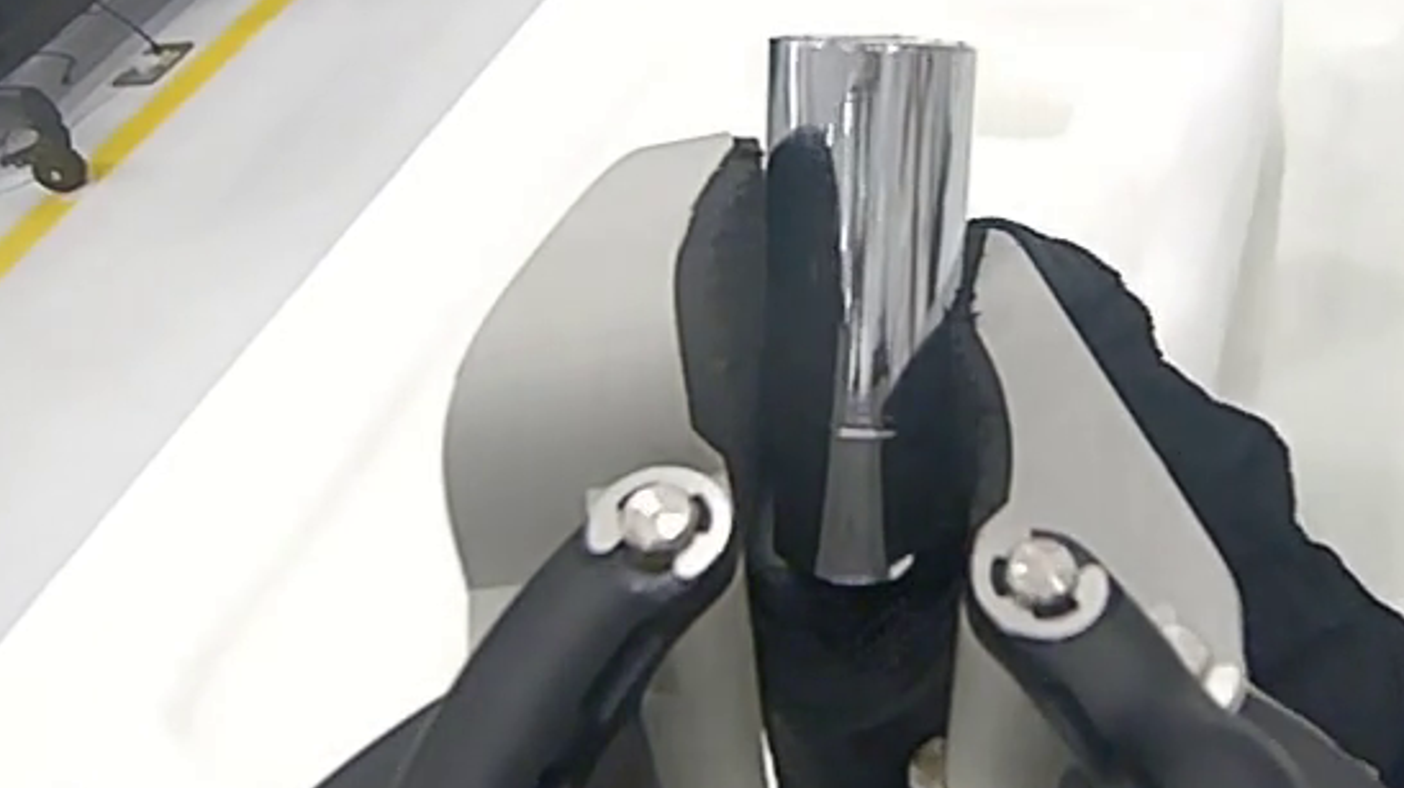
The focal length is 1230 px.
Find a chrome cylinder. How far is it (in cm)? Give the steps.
Location: (871, 129)
Endpoints: (847, 581), (874, 40)
Size in the image = √((874 − 847)² + (581 − 40)²) = 542 px
True size ≈ 4.7 cm
Distance = focal length × true size / size in the image = 1230 × 4.7 / 542 = 10.7 cm
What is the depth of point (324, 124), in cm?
181.6
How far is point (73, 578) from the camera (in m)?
0.33
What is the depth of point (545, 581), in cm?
8.0
